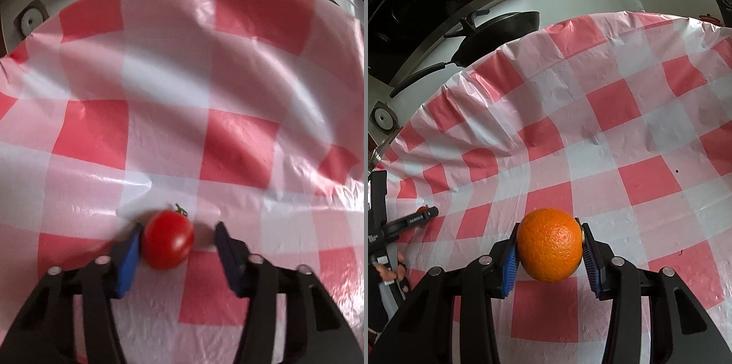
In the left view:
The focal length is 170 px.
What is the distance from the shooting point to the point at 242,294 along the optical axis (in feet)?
0.213

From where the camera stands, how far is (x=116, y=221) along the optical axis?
0.123 m

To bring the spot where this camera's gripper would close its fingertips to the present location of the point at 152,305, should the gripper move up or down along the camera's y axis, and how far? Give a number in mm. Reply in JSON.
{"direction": "down", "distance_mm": 54}

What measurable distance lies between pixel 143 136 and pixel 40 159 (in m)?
0.085

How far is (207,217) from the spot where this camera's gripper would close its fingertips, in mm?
28

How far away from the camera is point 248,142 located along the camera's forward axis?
0.125m

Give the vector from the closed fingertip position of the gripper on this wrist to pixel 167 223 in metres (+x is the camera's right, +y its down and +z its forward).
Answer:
(-0.008, -0.010, -0.020)

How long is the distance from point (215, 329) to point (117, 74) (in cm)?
19.8

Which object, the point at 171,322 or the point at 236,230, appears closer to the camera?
the point at 171,322

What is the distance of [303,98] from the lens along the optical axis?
0.092 metres

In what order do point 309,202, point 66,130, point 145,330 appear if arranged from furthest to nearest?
point 309,202 → point 66,130 → point 145,330

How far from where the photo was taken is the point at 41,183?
0.094m

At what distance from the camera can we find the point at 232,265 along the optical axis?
81 millimetres

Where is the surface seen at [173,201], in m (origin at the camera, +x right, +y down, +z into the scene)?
(-0.007, 0.016, 0.145)

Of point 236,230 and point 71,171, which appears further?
point 236,230

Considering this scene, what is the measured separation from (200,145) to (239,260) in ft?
0.287

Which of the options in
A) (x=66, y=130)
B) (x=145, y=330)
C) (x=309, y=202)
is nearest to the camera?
(x=145, y=330)

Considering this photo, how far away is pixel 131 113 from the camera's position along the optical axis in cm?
12.3

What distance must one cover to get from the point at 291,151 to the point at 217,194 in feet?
0.255

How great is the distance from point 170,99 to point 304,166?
0.444 ft

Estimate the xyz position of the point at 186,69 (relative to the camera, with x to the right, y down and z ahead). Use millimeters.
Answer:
(3, -74, 96)

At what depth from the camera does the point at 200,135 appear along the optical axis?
4.95 inches

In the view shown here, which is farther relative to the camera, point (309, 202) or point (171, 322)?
point (309, 202)

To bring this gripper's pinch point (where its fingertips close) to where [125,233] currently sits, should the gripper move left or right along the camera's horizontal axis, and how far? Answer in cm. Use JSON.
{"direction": "left", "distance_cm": 4.2}

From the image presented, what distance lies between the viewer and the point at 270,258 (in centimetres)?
11.8

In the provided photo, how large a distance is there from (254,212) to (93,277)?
135mm

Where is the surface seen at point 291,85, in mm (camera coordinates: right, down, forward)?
(76, -67, 88)
